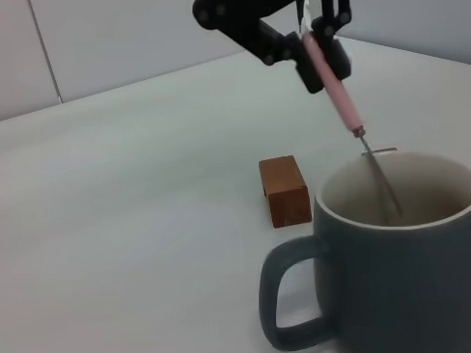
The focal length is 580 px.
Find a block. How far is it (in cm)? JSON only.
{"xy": [284, 192], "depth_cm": 41.8}
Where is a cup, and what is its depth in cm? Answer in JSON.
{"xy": [418, 294], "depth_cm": 26.7}
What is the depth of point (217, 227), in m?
0.449
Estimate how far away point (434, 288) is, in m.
0.266
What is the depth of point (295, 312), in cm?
34.5
